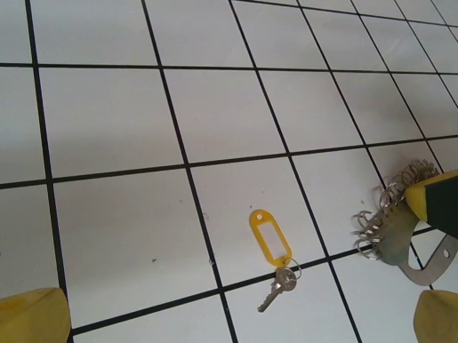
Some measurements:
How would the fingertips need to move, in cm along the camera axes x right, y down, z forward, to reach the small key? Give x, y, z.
(3.7, 4.5, 17.8)
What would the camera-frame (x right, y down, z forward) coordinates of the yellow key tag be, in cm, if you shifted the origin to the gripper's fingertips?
(2.7, 1.7, 18.8)
